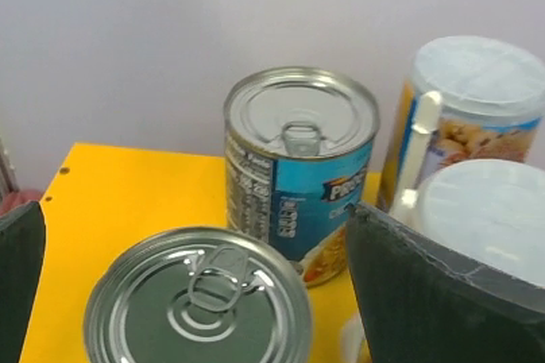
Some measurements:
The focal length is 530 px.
**So, is the yellow box at pixel (111, 197) currently left of my fingers?
A. No B. Yes**
B.

**Horizontal direction for moving the white lid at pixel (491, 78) to the tin at pixel (197, 328)? (left/right)
A. left B. right**
A.

**If the camera-carrying gripper advances 30 centimeters, do the fingertips travel past the point even with the yellow box at pixel (111, 197)?
A. No B. Yes**
B.

